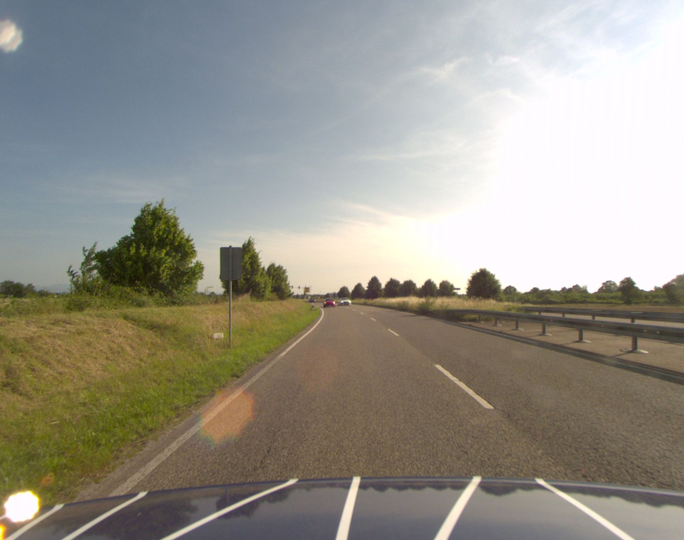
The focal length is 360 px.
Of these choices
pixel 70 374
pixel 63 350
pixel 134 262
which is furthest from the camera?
pixel 134 262

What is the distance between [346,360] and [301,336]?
630cm

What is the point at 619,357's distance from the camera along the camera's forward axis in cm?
822

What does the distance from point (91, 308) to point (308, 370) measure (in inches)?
251

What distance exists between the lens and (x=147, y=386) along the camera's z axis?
20.2ft

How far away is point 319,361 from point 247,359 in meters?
1.80

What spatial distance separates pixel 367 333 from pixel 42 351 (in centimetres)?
1165

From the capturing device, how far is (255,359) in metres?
8.89

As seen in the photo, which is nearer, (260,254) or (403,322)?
(403,322)

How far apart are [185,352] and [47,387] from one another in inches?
147

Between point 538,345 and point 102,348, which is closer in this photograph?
point 102,348

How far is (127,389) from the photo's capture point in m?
5.84

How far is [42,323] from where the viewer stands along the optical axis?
7.37 m

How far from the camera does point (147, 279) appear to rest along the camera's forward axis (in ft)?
48.0

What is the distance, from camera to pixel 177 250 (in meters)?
15.6

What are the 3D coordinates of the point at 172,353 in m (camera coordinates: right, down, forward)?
(-3.97, 1.99, 8.44)

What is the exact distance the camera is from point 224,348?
9.67 meters

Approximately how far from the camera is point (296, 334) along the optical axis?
14981 mm

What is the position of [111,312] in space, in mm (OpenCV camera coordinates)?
(-6997, 1353, 11124)

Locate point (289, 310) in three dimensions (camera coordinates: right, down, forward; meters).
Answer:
(-3.83, 3.08, 26.69)

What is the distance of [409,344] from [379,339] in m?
1.69

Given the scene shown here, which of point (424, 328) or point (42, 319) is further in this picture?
point (424, 328)

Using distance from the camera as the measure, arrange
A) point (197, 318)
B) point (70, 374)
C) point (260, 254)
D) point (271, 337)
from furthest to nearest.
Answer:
point (260, 254)
point (271, 337)
point (197, 318)
point (70, 374)
